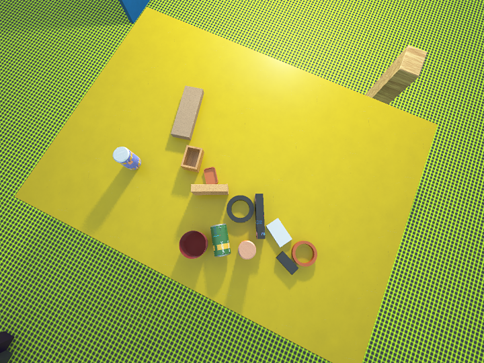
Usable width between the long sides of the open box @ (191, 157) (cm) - 5.4 cm
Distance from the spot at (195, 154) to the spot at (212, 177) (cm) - 13.1 cm
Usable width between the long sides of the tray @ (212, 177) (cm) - 4.5 cm
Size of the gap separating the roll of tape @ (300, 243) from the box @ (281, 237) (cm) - 2.3 cm
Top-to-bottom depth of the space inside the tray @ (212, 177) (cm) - 0.8 cm
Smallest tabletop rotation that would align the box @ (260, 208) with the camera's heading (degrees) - 2 deg
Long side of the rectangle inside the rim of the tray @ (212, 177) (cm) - 7.1 cm
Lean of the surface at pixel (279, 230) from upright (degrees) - 90 deg
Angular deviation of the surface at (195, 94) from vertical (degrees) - 90 deg
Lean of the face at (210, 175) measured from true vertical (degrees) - 89 deg
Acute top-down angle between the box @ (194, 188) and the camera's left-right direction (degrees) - 1 deg
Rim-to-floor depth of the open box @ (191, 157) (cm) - 4.6 cm
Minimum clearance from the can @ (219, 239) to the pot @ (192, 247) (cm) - 1.9 cm
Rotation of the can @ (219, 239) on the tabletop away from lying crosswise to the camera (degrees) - 80 deg
